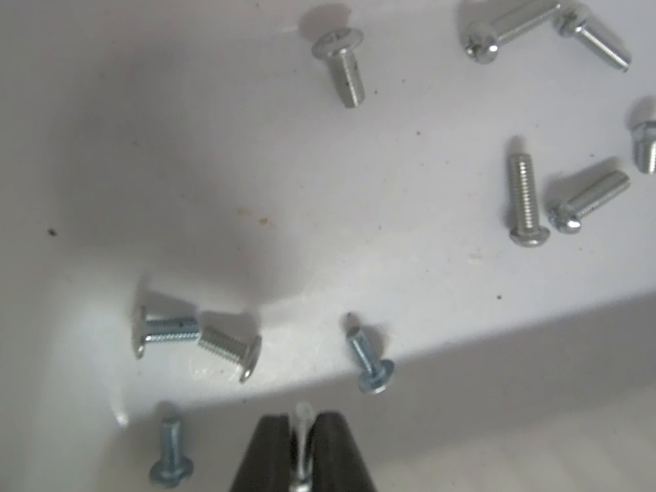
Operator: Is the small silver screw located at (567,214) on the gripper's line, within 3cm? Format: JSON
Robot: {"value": false}
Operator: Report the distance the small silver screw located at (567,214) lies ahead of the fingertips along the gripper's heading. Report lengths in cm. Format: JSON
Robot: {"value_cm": 3.5}
